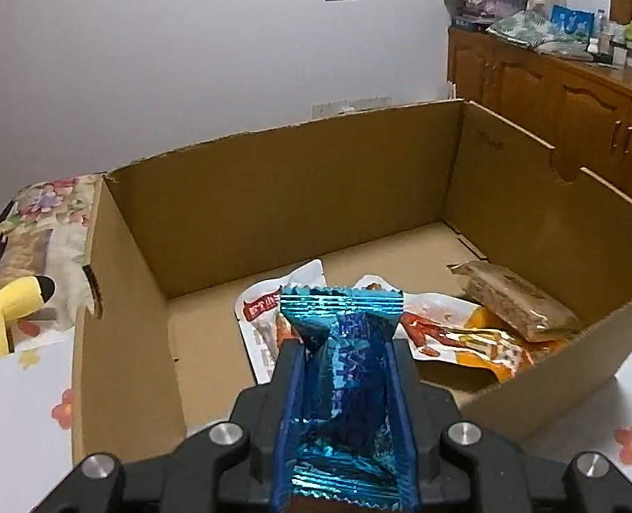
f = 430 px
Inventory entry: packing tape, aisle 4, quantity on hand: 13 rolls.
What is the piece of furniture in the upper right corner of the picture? A brown wooden cabinet
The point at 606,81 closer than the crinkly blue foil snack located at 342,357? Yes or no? No.
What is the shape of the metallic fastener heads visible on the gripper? The fastener heads are round.
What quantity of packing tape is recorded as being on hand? The recorded quantity of packing tape on hand is 13 rolls.
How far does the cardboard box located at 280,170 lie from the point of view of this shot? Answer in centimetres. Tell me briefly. The distance from the camera to the cardboard box located at 280,170 is 31.7 cm.
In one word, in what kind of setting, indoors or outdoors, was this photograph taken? Indoors
